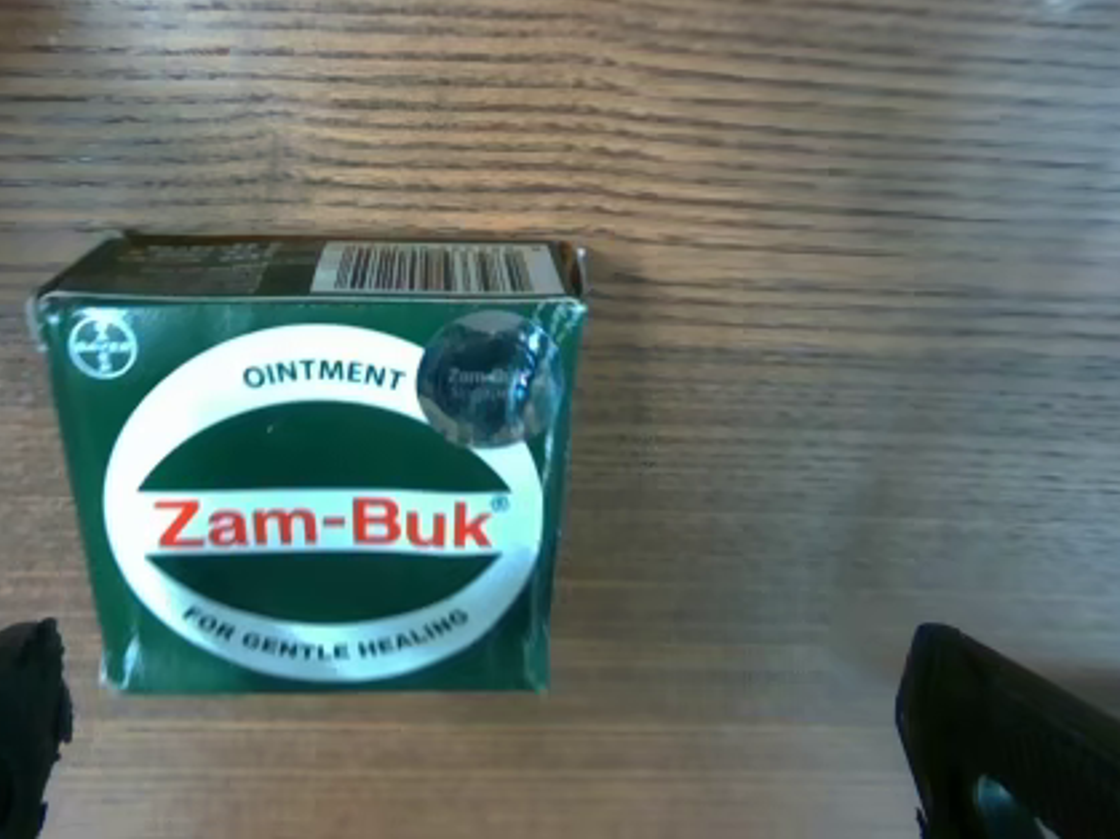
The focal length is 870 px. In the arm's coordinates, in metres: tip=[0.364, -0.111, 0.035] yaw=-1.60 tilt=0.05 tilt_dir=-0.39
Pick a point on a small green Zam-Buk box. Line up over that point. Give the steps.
Small green Zam-Buk box: at (311, 386)
Where the gripper would land: (480, 548)
Error right in the image: about -0.021 m
Error up in the image: about 0.024 m
Image right, in the arm's axes = (cos(yaw), sin(yaw)) = (cos(-1.60), sin(-1.60)) = (-0.029, -1.000)
Image up, in the arm's axes = (-sin(yaw), cos(yaw)) = (1.000, -0.029)
Move = error right * image right + error up * image up = -0.021 * (-0.029, -1.000) + 0.024 * (1.000, -0.029) = (0.025, 0.020) m
New position = tip + move = (0.364, -0.111) + (0.025, 0.020) = (0.389, -0.091) m
Length of the move = sqrt(0.025^2 + 0.020^2) = 0.032 m
Lined up already (within 0.02 m)? 0.032 >= 0.02, so no
